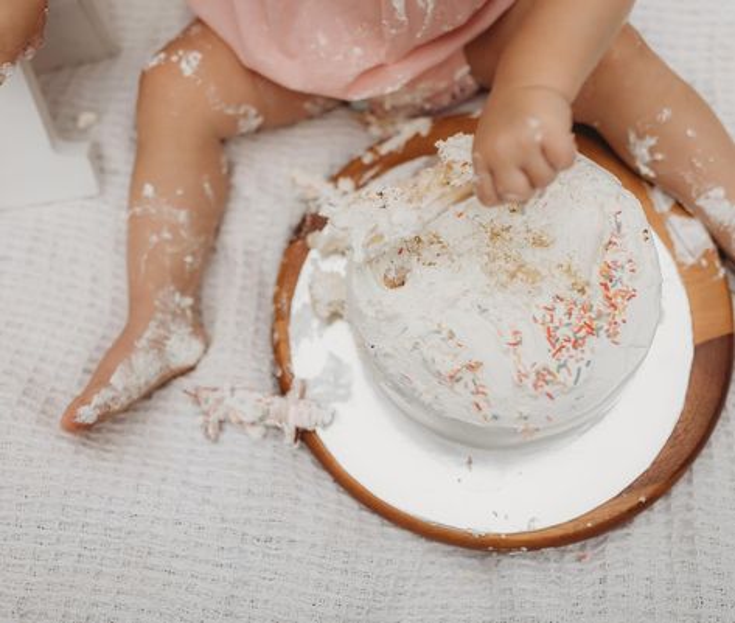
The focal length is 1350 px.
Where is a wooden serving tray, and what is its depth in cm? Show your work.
Pixel: (696, 393)
Edge pixels: (280, 278), (718, 415)
Apparent size = √((718 - 280)² + (415 - 278)²) = 459 px
True size ≈ 33.1 cm
Depth = focal length × true size / apparent size = 1350 × 33.1 / 459 = 97.4 cm
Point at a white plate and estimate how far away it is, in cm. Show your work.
Pixel: (496, 473)
Edge pixels: (319, 432), (670, 432)
Apparent size = 670 - 319 = 351 px
True size ≈ 25.1 cm
Depth = focal length × true size / apparent size = 1350 × 25.1 / 351 = 96.5 cm
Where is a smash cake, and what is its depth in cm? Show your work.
Pixel: (498, 299)
Edge pixels: (314, 246), (653, 336)
Apparent size = √((653 - 314)² + (336 - 246)²) = 351 px
True size ≈ 23.0 cm
Depth = focal length × true size / apparent size = 1350 × 23.0 / 351 = 88.5 cm
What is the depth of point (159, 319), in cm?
99.4
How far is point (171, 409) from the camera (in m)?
1.014
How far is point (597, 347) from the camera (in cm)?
87.4
